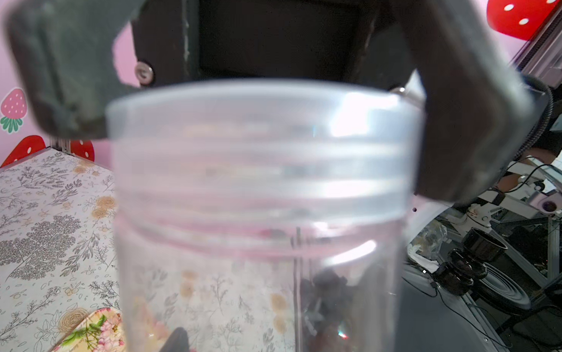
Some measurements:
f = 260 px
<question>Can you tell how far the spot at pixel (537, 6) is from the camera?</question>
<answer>about 0.626 metres</answer>
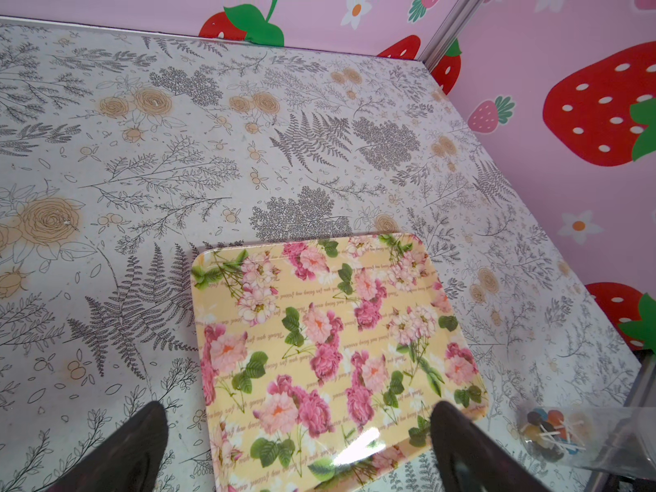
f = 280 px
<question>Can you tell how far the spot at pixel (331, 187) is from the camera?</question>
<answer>about 0.367 metres</answer>
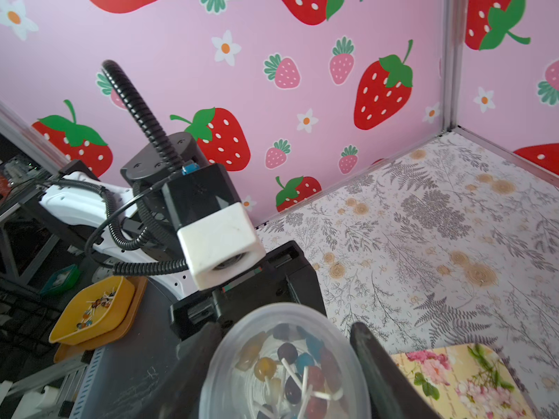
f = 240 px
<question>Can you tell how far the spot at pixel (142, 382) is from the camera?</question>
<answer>about 0.575 metres</answer>
